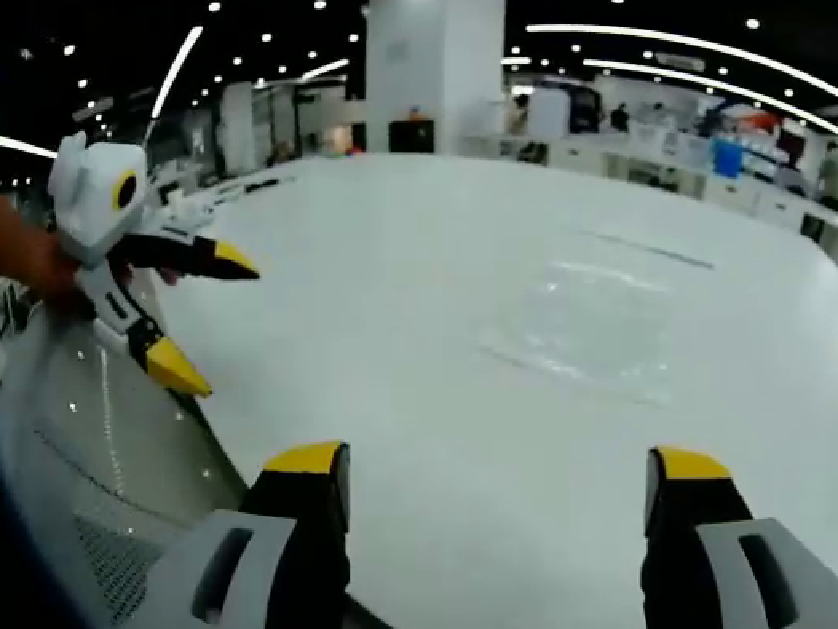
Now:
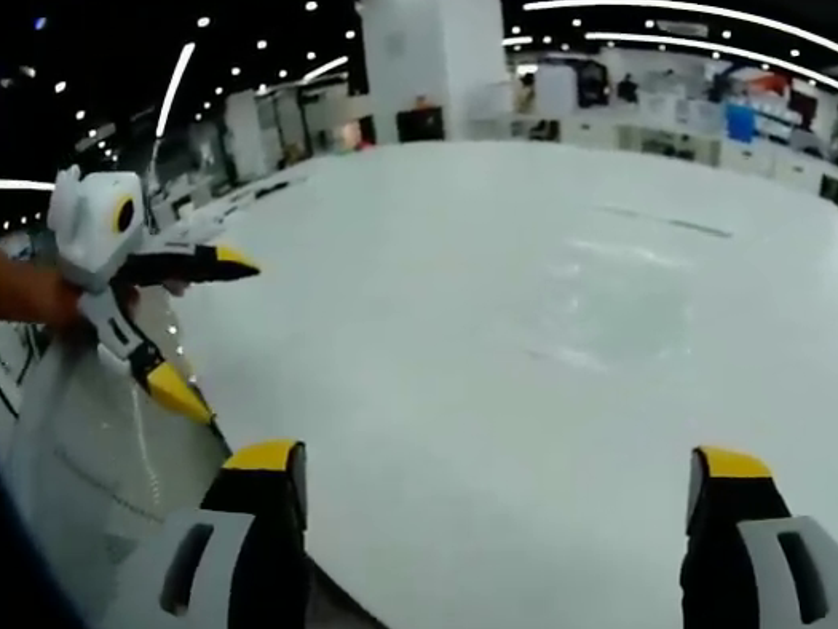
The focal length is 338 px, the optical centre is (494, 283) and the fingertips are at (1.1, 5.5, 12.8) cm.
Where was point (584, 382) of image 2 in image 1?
[563, 394]
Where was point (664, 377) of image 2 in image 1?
[640, 393]
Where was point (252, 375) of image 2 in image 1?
[240, 369]
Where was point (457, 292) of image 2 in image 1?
[444, 301]
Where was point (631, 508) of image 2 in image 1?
[602, 511]
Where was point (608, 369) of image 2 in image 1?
[586, 384]
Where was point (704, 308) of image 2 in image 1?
[682, 332]
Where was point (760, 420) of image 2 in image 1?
[729, 436]
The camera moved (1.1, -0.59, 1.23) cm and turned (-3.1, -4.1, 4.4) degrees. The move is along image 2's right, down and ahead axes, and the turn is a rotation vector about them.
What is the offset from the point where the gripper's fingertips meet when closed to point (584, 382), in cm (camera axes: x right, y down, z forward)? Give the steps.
Match in image 1: (563, 394)
Lens distortion: small
With the camera's turn undone = (563, 394) rotated by (3.1, 4.1, -4.4) degrees = (595, 369)
Parallax in y = 369 − 382 = -13 px
Pixels from centre = 369 − 283 = 86 px
Depth = (focal length × move down − pixels from centre × move ahead) / parallax = (338 × (-0.59) − 86 × 1.23) / (-13) = (-199.42 − 105.78) / (-13) = -305.2 / (-13) = 23.5 cm
Right of the camera ≈ 6.6 cm
Down from the camera ≈ 7.3 cm
Offset = (right, down, depth) − fingertips = (6.6, 7.3, 23.5) − (1.1, 5.5, 12.8) = (5.5, 1.8, 10.7) cm
Would the fingertips close on that exact spot? no
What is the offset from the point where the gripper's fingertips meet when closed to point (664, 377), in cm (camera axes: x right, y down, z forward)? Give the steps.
Match in image 1: (640, 393)
Lens distortion: significant, but it mostly cancels in the depth
With the camera's turn undone = (640, 393) rotated by (3.1, 4.1, -4.4) degrees = (675, 364)
Parallax in y = 364 − 377 = -13 px
Pixels from centre = 364 − 283 = 81 px
Depth = (focal length × move down − pixels from centre × move ahead) / parallax = (338 × (-0.59) − 81 × 1.23) / (-13) = (-199.42 − 99.63) / (-13) = -299.05 / (-13) = 23.0 cm
Right of the camera ≈ 13.1 cm
Down from the camera ≈ 7.2 cm
Offset = (right, down, depth) − fingertips = (13.1, 7.2, 23.0) − (1.1, 5.5, 12.8) = (12.0, 1.7, 10.2) cm
Would the fingertips close on that exact spot? no
